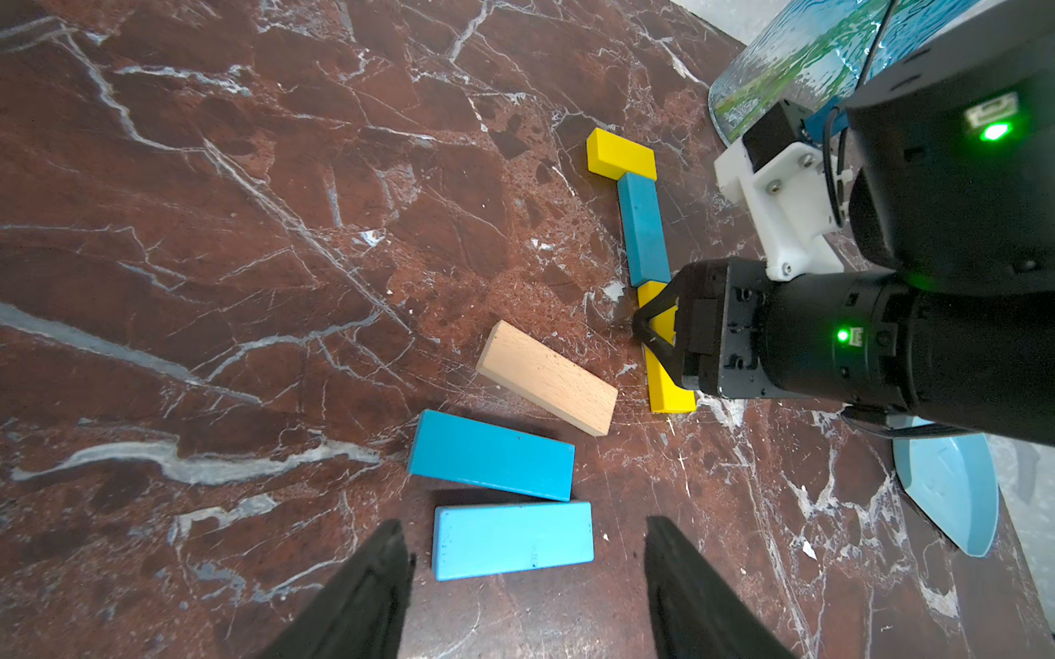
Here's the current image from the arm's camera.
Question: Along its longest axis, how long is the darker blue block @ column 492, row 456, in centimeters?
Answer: 9.0

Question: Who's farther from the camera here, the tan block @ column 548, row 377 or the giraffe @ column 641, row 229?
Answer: giraffe

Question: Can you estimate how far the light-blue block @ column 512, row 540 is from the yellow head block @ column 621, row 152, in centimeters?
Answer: 27.9

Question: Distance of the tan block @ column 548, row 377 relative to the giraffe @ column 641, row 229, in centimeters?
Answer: 14.5

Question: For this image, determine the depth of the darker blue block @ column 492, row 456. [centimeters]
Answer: 19.6

